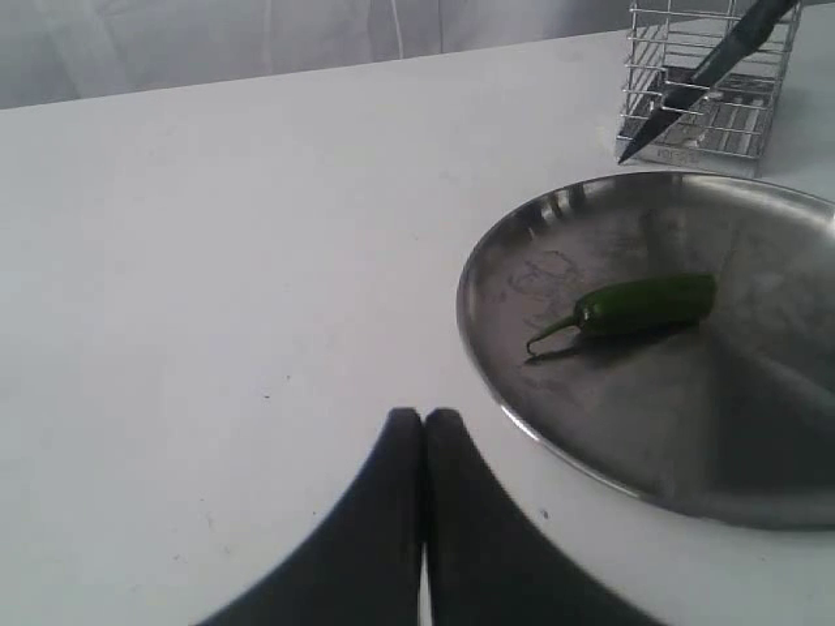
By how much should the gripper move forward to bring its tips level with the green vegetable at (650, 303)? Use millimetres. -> Approximately 203 mm
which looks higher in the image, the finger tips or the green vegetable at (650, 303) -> The green vegetable at (650, 303)
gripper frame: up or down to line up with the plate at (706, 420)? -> Down
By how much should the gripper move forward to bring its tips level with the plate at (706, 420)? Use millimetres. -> Approximately 148 mm
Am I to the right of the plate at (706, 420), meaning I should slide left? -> No
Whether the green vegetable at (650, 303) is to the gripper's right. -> Yes
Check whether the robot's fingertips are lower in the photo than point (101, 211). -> Yes
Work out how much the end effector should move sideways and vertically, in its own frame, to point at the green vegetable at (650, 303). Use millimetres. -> Right by 118 mm and down by 52 mm
